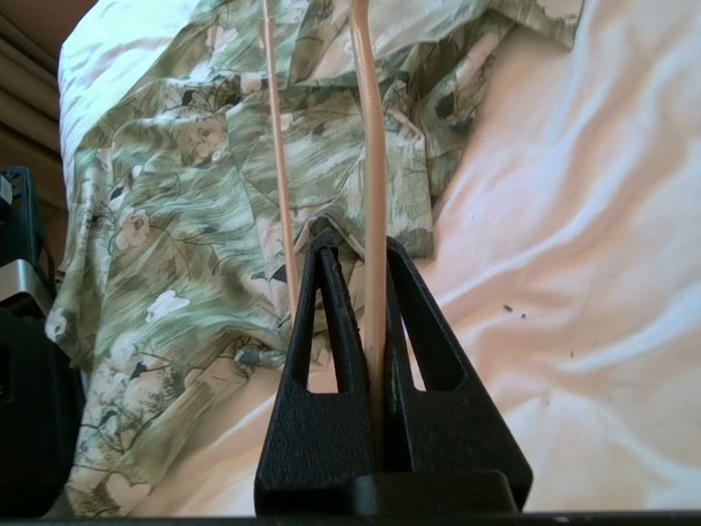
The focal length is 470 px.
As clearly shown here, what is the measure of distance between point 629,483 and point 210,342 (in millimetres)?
256

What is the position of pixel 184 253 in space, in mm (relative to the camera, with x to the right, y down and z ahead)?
(-145, -8, 407)

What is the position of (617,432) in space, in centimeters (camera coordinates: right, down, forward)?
(12.8, 8.2, 23.5)

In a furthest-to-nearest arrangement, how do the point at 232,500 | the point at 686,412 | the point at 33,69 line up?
the point at 33,69 > the point at 232,500 > the point at 686,412

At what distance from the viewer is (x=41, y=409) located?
0.424 meters

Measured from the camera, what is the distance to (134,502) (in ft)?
1.041

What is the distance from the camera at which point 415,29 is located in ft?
1.272

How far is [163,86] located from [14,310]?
307mm

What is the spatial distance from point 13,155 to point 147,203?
1306 mm

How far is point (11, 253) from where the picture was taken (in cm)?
55.3

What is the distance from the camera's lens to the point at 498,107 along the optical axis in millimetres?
338

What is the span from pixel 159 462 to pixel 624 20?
42.6 cm

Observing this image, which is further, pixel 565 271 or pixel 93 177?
pixel 93 177

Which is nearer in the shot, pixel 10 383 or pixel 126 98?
pixel 10 383

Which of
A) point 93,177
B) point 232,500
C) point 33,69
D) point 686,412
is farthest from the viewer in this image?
point 33,69

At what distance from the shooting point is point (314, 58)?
0.452 metres

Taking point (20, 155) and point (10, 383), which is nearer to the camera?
point (10, 383)

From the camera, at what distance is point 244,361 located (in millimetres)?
326

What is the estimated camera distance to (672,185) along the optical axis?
0.869 ft

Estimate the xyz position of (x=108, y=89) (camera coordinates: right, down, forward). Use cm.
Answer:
(-33.4, -23.9, 63.2)

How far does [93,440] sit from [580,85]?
0.415m

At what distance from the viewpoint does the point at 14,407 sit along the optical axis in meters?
0.394

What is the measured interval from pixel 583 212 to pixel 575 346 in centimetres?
7.8
